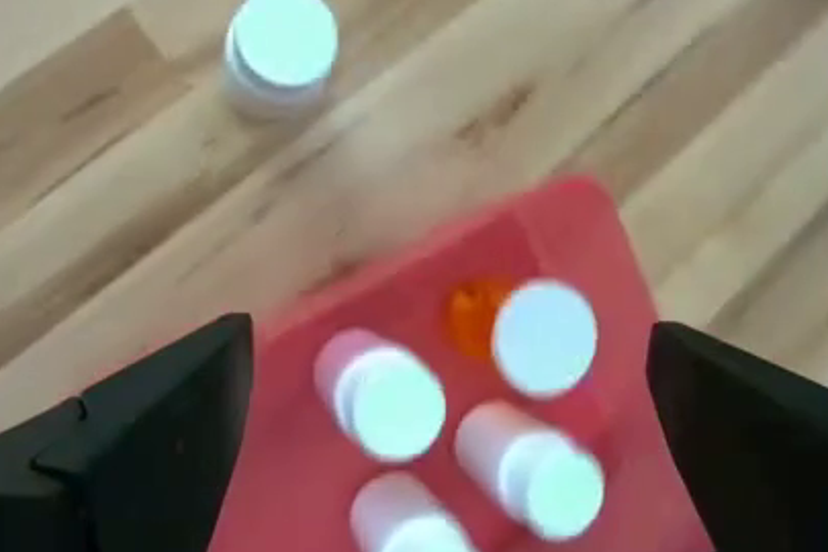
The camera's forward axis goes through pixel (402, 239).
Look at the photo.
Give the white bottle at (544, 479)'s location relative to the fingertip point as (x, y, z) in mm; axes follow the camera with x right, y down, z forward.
48, 77, 156

